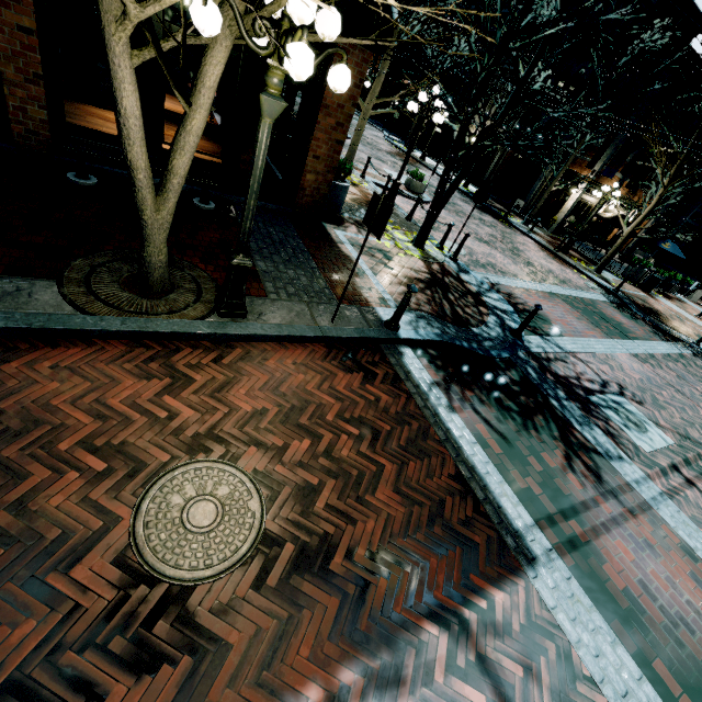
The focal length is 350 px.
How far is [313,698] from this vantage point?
93.2 inches

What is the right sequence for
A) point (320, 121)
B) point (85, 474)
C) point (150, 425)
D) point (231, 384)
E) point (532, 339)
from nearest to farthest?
1. point (85, 474)
2. point (150, 425)
3. point (231, 384)
4. point (320, 121)
5. point (532, 339)

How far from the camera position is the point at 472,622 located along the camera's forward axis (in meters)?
3.10

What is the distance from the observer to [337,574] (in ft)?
9.85

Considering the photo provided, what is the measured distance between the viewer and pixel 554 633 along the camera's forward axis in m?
3.29

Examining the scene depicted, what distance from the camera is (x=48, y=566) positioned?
239 cm

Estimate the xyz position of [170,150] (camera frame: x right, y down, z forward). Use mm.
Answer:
(-1978, -2194, 3848)

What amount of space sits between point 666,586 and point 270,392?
529cm

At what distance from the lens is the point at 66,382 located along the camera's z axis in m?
3.42

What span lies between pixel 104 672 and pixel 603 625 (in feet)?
14.2

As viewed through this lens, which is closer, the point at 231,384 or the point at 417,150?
the point at 231,384

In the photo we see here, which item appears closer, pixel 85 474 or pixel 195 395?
pixel 85 474

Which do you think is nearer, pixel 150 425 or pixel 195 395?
pixel 150 425

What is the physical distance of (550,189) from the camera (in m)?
19.8

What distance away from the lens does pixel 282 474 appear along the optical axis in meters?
3.51

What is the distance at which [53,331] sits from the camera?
12.1 ft

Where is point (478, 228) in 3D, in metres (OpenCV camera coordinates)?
(5.90, -5.65, 16.20)

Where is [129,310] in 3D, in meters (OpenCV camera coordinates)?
(-2.65, -0.48, 4.21)

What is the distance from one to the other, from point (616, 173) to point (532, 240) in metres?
8.49

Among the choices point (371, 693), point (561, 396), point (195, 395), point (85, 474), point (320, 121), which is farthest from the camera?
point (320, 121)

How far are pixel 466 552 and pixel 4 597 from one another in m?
3.68

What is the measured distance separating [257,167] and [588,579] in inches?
227

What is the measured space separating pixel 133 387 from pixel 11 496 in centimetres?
127
